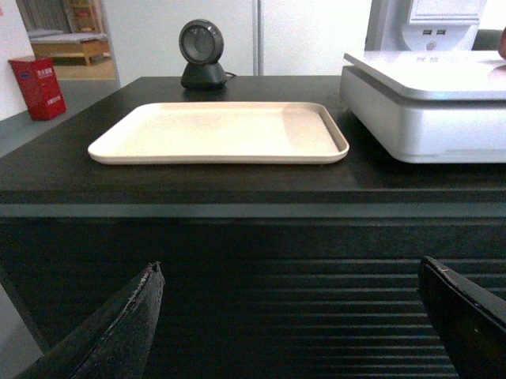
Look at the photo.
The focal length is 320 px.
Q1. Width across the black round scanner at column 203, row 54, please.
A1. 8.4 cm

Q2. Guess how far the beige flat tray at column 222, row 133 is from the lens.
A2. 45.3 cm

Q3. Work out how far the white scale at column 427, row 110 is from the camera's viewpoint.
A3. 29.7 cm

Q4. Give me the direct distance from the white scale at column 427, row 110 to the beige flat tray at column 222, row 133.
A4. 26.2 cm

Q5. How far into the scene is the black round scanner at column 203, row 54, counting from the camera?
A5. 66.1 cm

